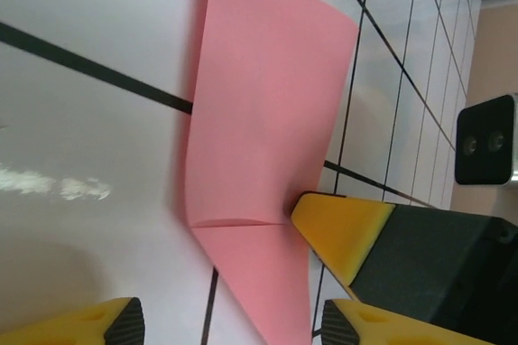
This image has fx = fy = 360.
Question: Under 2 in from my fingertips to the paper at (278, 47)? Reply YES or NO.
Answer: NO

